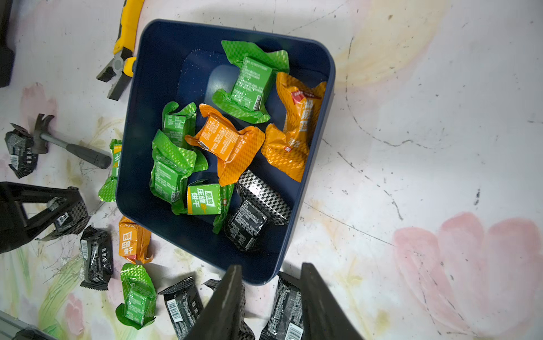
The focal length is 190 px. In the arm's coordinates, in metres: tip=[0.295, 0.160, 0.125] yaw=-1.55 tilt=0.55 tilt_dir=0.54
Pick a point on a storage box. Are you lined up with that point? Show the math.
Storage box: at (159, 74)
Spot straight below the gripper: (290, 237)
Gap right in the picture ~ -0.144 m
Gap up in the picture ~ 0.144 m
Picture right, in the arm's axes = (cos(yaw), sin(yaw)) = (cos(-1.55), sin(-1.55)) = (0.021, -1.000)
Picture up, in the arm's axes = (-sin(yaw), cos(yaw)) = (1.000, 0.021)
Move = gap right * picture right + gap up * picture up = -0.144 * (0.021, -1.000) + 0.144 * (1.000, 0.021) = (0.141, 0.147) m
New position = tip + move = (0.295, 0.160) + (0.141, 0.147) = (0.436, 0.307) m
Distance to move = sqrt(0.141**2 + 0.147**2) = 0.204 m
Lined up (within 0.02 m)? 0.204 >= 0.02, so no
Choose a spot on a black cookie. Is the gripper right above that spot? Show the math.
Black cookie: at (252, 218)
Spot straight below the gripper: (290, 237)
Gap right in the picture ~ -0.046 m
Gap up in the picture ~ 0.002 m
Picture right, in the arm's axes = (cos(yaw), sin(yaw)) = (cos(-1.55), sin(-1.55)) = (0.021, -1.000)
Picture up, in the arm's axes = (-sin(yaw), cos(yaw)) = (1.000, 0.021)
Move = gap right * picture right + gap up * picture up = -0.046 * (0.021, -1.000) + 0.002 * (1.000, 0.021) = (0.001, 0.046) m
New position = tip + move = (0.295, 0.160) + (0.001, 0.046) = (0.296, 0.206) m
Distance to move = sqrt(0.001**2 + 0.046**2) = 0.046 m
Lined up (within 0.02 m)? 0.046 >= 0.02, so no
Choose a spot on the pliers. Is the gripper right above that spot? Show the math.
Pliers: at (125, 38)
Spot straight below the gripper: (290, 237)
Gap right in the picture ~ -0.224 m
Gap up in the picture ~ 0.206 m
Picture right, in the arm's axes = (cos(yaw), sin(yaw)) = (cos(-1.55), sin(-1.55)) = (0.021, -1.000)
Picture up, in the arm's axes = (-sin(yaw), cos(yaw)) = (1.000, 0.021)
Move = gap right * picture right + gap up * picture up = -0.224 * (0.021, -1.000) + 0.206 * (1.000, 0.021) = (0.201, 0.228) m
New position = tip + move = (0.295, 0.160) + (0.201, 0.228) = (0.496, 0.388) m
Distance to move = sqrt(0.201**2 + 0.228**2) = 0.304 m
Lined up (within 0.02 m)? 0.304 >= 0.02, so no
